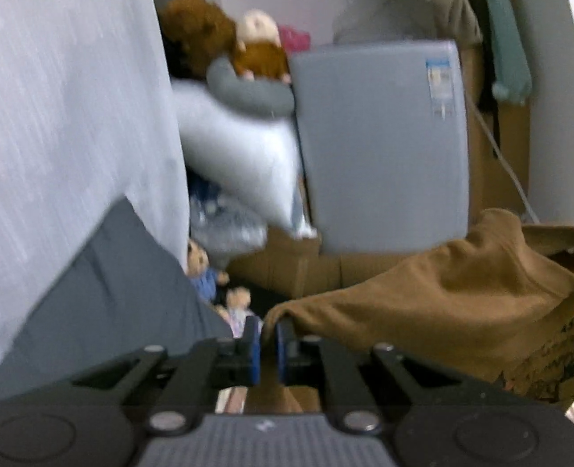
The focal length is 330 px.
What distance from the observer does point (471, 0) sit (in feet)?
2.261

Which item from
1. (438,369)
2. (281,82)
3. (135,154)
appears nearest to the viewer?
(438,369)

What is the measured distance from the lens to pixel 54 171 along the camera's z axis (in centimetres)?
46.2

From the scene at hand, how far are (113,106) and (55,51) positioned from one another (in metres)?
0.192

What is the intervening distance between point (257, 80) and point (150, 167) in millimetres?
336

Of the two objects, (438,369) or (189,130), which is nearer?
(438,369)

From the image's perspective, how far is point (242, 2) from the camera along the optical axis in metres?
1.072

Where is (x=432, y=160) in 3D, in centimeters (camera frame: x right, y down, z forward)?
(36.2, -18.1, 76.0)

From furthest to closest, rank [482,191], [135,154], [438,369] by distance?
[482,191]
[135,154]
[438,369]

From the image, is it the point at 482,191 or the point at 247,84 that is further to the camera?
the point at 482,191

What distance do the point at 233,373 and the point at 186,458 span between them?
49 mm

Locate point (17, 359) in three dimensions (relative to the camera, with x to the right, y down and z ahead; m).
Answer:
(-0.418, 0.194, 0.363)

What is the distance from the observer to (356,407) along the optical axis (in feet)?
0.204

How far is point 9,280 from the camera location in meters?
0.382

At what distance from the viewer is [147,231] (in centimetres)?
70.0

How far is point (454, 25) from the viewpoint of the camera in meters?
0.732

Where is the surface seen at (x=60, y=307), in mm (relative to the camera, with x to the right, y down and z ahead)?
(-386, 126, 464)

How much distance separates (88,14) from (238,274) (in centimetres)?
83.0

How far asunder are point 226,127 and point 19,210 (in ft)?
1.708

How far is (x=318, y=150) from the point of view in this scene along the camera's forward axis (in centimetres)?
84.2

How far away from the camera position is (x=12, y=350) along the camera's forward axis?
365 mm

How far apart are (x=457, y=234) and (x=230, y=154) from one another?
0.635m
